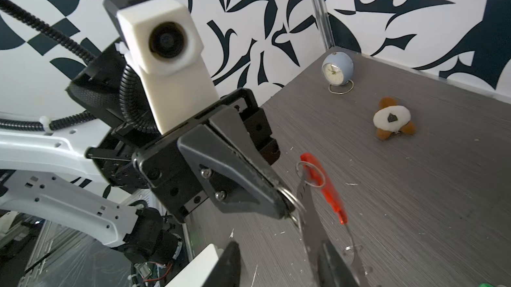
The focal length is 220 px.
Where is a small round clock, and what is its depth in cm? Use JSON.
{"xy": [338, 65], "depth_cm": 60.1}
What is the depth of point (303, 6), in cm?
77.8
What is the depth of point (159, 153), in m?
0.142
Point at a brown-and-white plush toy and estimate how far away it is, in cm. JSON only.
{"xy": [392, 118], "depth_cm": 48.2}
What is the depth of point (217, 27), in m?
0.669
